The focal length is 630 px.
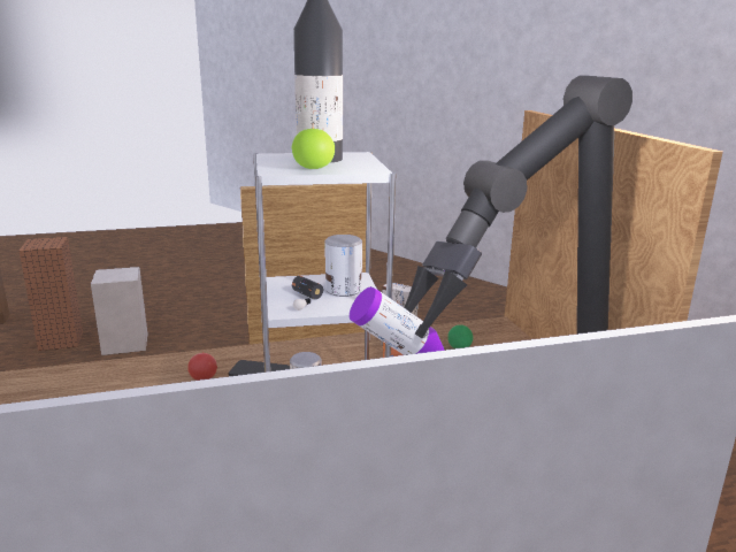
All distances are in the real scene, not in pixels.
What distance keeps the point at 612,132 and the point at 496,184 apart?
23.0 centimetres

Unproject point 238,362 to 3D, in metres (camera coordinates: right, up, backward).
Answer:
(-0.321, -0.215, -1.555)

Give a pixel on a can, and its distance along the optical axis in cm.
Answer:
[343, 265], 122.6 cm

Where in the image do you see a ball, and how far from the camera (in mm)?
(202, 367), 1450 mm

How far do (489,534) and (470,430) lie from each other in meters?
0.211

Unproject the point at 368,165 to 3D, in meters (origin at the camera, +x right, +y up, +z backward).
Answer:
(0.001, 0.206, -1.161)

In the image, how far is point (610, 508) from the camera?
1.068m

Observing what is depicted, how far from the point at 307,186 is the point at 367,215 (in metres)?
1.357

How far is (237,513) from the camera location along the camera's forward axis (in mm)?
865

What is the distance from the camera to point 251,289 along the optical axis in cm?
273.9

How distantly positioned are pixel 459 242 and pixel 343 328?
188.5 centimetres

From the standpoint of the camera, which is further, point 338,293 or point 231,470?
point 338,293

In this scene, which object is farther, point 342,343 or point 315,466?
point 342,343

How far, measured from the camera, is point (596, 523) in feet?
3.515

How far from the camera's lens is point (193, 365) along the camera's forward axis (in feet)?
4.764

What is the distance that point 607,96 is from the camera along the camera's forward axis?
1.047m

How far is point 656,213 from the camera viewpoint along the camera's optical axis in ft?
3.970

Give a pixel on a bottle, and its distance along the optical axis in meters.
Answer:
(392, 323), 1.036 meters

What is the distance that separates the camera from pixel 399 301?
1.597 meters

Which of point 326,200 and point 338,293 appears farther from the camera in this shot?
point 326,200
